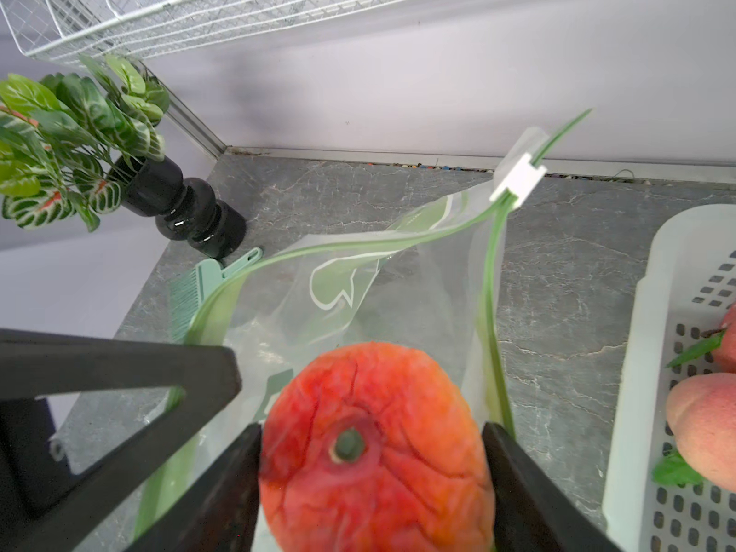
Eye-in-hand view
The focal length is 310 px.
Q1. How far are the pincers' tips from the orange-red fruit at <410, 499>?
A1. 1.0 in

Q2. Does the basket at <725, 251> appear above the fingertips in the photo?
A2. yes

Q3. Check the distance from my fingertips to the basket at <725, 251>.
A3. 11.5 in

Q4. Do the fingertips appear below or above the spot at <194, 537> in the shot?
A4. above

